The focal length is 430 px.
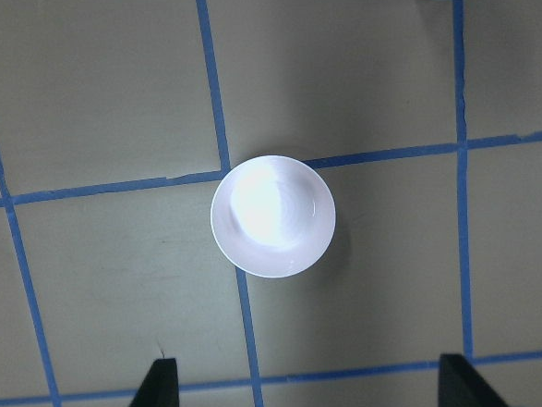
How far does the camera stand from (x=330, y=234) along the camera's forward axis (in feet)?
1.347

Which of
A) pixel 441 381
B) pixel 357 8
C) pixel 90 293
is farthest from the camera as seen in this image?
pixel 90 293

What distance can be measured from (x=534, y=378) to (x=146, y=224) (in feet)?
1.522

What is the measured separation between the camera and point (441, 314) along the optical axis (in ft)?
1.526

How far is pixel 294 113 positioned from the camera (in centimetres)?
43.1

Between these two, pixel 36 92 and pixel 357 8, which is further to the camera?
pixel 36 92

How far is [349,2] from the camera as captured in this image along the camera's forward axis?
1.341 feet

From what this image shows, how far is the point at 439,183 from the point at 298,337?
22.4cm

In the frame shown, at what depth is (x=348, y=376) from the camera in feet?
1.586

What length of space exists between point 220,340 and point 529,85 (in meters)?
0.415

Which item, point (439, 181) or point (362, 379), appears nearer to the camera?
point (439, 181)

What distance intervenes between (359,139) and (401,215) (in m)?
0.091

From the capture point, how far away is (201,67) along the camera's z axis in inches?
16.76

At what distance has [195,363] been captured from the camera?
48.8 centimetres

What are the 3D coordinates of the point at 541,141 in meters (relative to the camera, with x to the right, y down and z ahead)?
(0.269, -0.062, 0.426)

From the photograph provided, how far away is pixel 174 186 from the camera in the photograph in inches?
17.74

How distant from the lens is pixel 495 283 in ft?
1.496

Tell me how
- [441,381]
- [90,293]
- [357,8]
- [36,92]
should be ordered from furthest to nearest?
1. [90,293]
2. [36,92]
3. [357,8]
4. [441,381]

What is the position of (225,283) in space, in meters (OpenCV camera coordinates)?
(-0.050, 0.088, 0.469)

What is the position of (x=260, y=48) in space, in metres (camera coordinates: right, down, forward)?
(-0.010, -0.151, 0.420)

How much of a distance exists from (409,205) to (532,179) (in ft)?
0.409

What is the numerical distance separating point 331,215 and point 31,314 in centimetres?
35.8

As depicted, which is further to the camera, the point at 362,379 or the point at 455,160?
the point at 362,379
